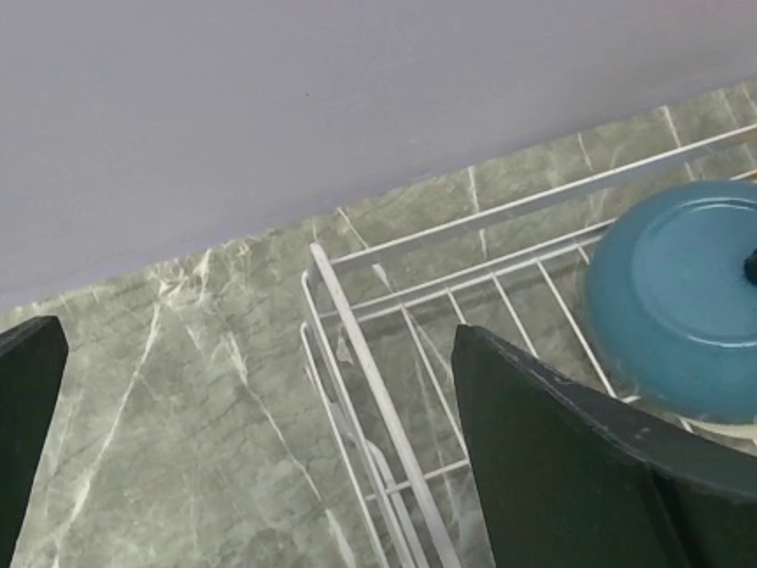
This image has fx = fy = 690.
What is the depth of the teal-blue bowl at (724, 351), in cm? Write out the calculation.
Actual size ≈ 11.3 cm
Edge pixels: (701, 182), (727, 426)
Size in pixels = √((727 − 701)² + (426 − 182)²) = 245 px
Depth = focal length × actual size ÷ size in pixels = 690 × 11.3 ÷ 245 = 31.8 cm
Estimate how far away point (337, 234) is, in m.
0.42
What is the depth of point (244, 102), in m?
0.34
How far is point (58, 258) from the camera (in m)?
0.39
